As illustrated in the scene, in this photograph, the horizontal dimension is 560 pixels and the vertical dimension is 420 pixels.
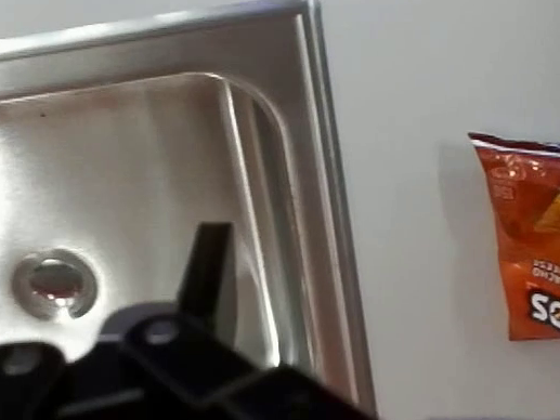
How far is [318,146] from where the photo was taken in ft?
1.475

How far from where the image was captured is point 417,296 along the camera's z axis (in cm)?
49.2

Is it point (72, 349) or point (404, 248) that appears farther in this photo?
point (72, 349)

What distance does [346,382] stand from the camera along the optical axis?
511 mm

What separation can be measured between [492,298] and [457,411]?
8.8cm

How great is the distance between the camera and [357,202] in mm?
468

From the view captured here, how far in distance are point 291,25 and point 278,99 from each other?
0.042m

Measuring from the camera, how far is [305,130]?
17.55 inches

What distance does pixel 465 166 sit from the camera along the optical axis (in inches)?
17.98

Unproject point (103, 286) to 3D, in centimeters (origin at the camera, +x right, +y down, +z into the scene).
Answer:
(-13.2, 5.7, 60.2)

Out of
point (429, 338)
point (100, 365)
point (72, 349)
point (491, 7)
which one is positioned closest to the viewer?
point (100, 365)

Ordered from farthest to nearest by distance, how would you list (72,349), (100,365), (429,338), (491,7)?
(72,349), (429,338), (491,7), (100,365)

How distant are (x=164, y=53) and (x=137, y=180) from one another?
150mm

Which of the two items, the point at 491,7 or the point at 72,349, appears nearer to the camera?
the point at 491,7

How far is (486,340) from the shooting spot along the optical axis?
1.652ft

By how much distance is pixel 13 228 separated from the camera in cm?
58.5

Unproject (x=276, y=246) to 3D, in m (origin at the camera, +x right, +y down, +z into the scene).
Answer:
(-0.002, 0.025, 0.563)

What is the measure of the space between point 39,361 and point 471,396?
0.452m

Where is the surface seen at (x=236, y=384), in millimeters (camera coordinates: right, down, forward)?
(-5, 21, 98)

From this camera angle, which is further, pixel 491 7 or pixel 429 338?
pixel 429 338

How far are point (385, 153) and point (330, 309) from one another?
0.104 m

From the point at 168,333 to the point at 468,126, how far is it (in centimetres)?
35.8

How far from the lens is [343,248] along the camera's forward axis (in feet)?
1.557
